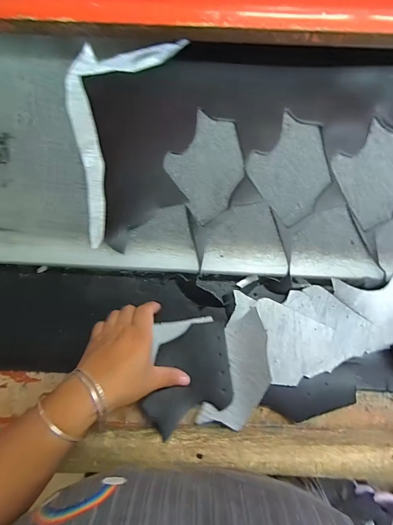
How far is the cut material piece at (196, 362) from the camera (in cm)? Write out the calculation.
Opposite edges: (223, 323), (164, 441)
Real size ≈ 16.8 cm
Size in pixels = √((223 − 164)² + (441 − 323)²) = 132 px
Focal length ≈ 320 px
Depth = focal length × real size ÷ size in pixels = 320 × 16.8 ÷ 132 = 40.7 cm
